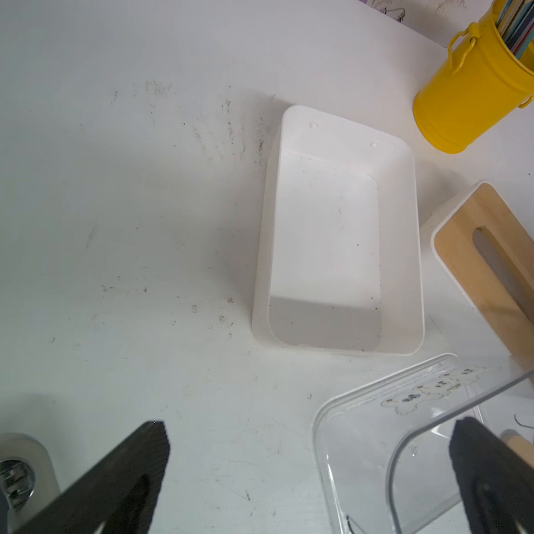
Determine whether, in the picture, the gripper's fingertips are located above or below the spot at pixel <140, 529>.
above
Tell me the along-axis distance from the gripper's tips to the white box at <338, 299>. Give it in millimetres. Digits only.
169
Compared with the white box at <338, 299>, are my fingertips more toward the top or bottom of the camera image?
bottom
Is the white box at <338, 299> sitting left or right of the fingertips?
right
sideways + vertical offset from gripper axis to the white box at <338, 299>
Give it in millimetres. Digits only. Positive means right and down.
[25, 64]
